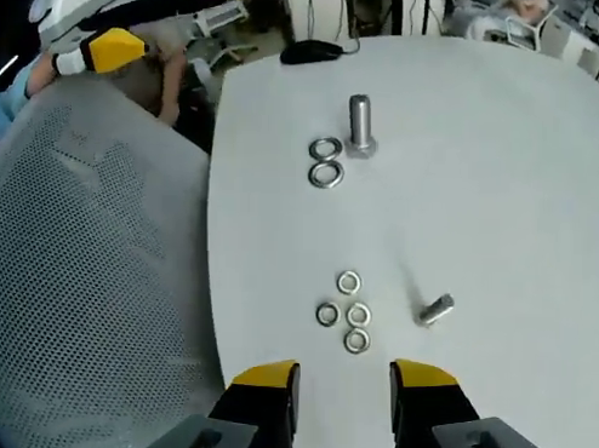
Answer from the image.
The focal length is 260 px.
**Question:** what depth is the spot at (284,90) at
A) 124.1 cm
B) 36.3 cm
C) 229.5 cm
D) 67.1 cm
**Answer:** B) 36.3 cm

**Question:** what depth is the spot at (437,256) at
A) 18.8 cm
B) 10.7 cm
C) 6.1 cm
**Answer:** A) 18.8 cm

**Question:** what depth is the spot at (266,283) at
A) 38.5 cm
B) 21.1 cm
**Answer:** B) 21.1 cm

**Question:** what depth is the spot at (420,308) at
A) 30.1 cm
B) 17.2 cm
**Answer:** B) 17.2 cm

